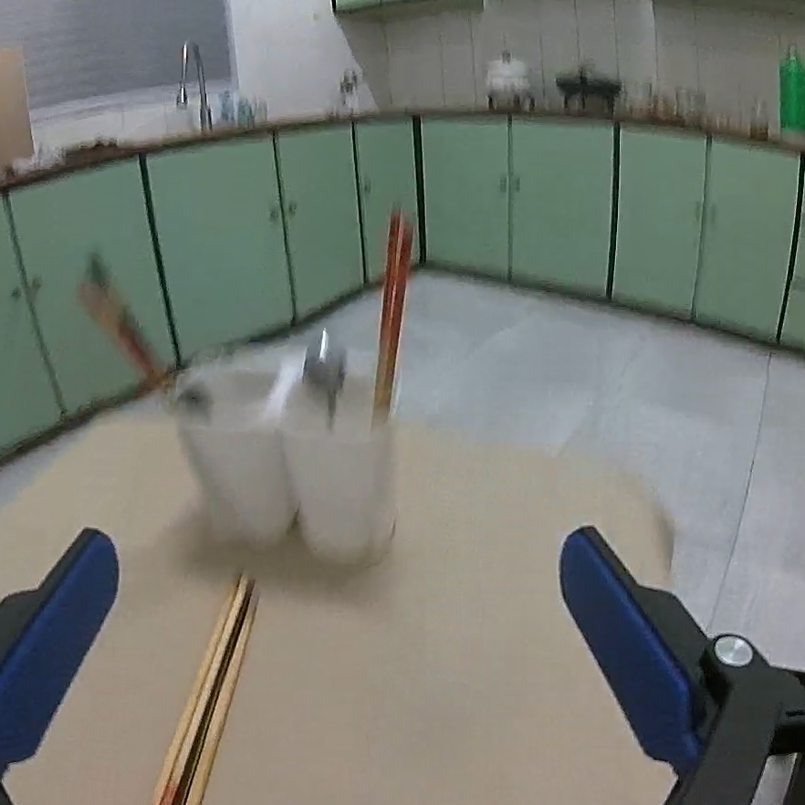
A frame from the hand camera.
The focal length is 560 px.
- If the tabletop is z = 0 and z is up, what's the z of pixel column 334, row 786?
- Its height is 0.0 centimeters.
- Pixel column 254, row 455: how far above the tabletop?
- Its height is 9.0 centimeters.
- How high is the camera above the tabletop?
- The camera is at 29.6 centimeters.
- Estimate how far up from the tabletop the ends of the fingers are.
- I'd estimate 20.3 centimeters.
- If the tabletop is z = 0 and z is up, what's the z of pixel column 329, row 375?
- It's 12.0 centimeters up.
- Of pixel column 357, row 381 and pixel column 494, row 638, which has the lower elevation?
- It's pixel column 494, row 638.
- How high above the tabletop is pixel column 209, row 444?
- It's 10.1 centimeters up.
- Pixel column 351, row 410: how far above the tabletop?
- Its height is 9.8 centimeters.
